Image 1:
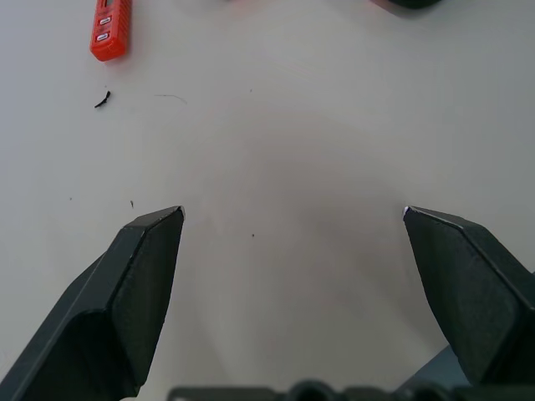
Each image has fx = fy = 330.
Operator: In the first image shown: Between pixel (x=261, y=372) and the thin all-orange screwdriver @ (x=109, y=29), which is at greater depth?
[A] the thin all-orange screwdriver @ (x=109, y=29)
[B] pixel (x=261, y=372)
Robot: [A]
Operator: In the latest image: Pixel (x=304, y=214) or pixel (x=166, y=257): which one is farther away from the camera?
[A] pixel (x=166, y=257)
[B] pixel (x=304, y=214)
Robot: [B]
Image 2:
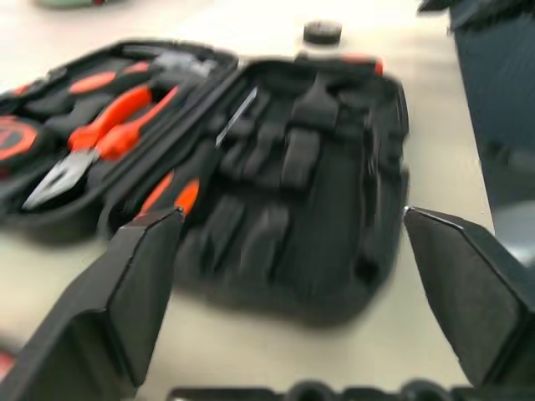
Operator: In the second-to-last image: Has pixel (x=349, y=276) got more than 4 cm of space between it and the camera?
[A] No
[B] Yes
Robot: [B]
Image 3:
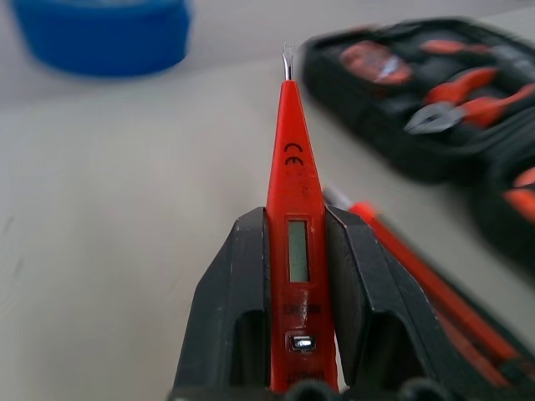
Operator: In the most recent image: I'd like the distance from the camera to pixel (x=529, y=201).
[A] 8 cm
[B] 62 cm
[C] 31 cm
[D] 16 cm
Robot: [D]
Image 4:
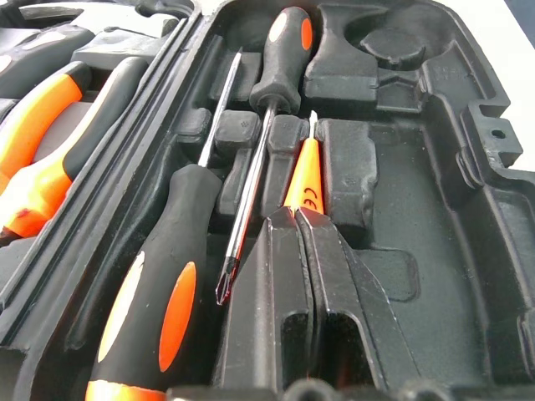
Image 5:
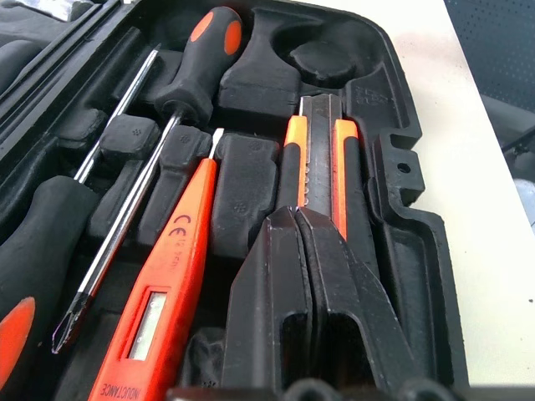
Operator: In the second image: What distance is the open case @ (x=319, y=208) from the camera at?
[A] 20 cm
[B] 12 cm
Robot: [A]
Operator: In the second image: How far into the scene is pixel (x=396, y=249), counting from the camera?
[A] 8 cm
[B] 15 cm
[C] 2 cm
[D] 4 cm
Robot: [B]
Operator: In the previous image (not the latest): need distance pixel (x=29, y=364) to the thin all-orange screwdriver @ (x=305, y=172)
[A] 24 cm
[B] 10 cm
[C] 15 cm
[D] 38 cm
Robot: [B]
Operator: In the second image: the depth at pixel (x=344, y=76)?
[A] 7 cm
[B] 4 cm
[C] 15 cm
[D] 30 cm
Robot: [D]
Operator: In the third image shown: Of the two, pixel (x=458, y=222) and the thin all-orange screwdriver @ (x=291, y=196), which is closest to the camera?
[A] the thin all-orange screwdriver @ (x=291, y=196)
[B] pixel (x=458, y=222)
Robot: [A]
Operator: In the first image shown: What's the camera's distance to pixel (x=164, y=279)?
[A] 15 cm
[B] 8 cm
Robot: [B]
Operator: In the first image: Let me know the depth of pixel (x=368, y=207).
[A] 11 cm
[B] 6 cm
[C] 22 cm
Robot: [A]
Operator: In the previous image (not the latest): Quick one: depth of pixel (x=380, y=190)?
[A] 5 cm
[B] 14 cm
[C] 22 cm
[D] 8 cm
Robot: [B]
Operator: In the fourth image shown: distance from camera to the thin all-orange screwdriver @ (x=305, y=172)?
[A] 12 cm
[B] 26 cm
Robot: [A]
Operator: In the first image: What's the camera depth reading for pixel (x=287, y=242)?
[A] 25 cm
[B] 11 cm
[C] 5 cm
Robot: [B]
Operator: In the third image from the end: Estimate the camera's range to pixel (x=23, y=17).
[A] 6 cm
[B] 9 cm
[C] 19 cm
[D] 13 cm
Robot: [C]
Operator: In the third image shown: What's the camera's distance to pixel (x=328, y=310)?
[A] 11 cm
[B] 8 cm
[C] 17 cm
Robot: [B]
